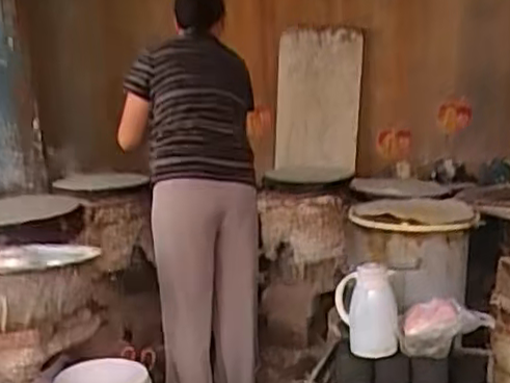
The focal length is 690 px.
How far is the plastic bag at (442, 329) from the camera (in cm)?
173.1
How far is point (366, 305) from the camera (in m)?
1.704
